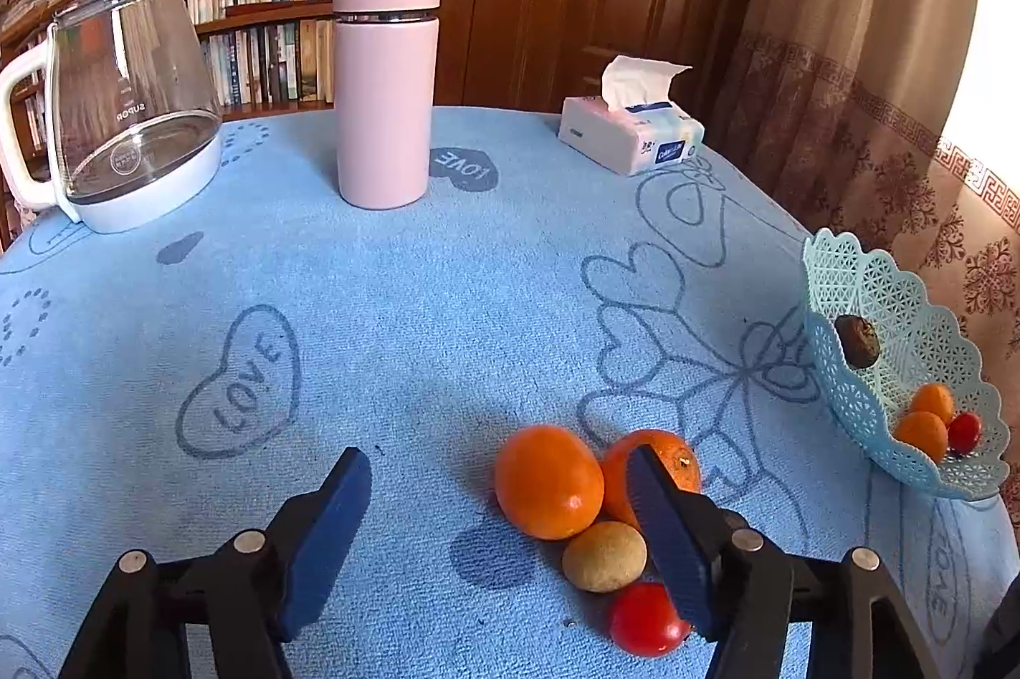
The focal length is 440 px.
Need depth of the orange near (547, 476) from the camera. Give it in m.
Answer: 0.133 m.
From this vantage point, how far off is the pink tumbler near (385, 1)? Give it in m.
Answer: 0.180 m.
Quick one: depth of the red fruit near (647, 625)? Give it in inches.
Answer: 4.3 in.
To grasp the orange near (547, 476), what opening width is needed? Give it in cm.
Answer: 3.5 cm.
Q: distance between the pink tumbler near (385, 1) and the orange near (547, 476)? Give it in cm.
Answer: 24.0 cm.
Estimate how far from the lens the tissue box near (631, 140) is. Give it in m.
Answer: 0.339 m.
